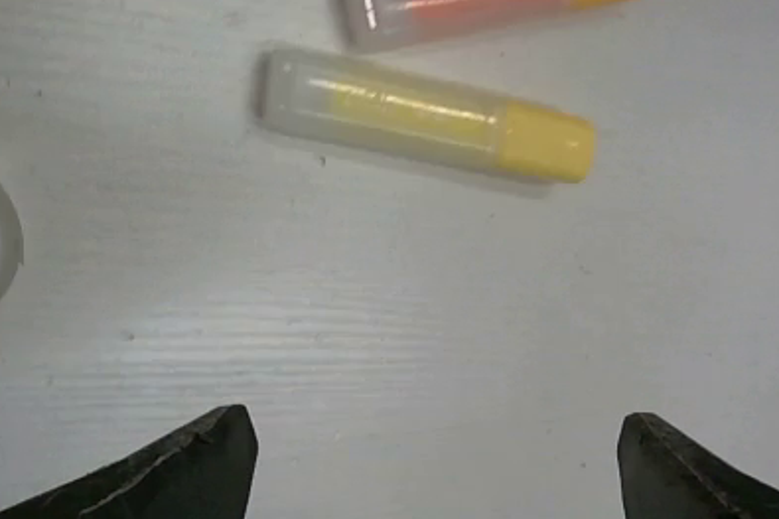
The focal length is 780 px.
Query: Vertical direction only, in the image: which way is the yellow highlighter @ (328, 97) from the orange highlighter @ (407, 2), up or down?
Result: down
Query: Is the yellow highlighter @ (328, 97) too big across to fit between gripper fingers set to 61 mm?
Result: no
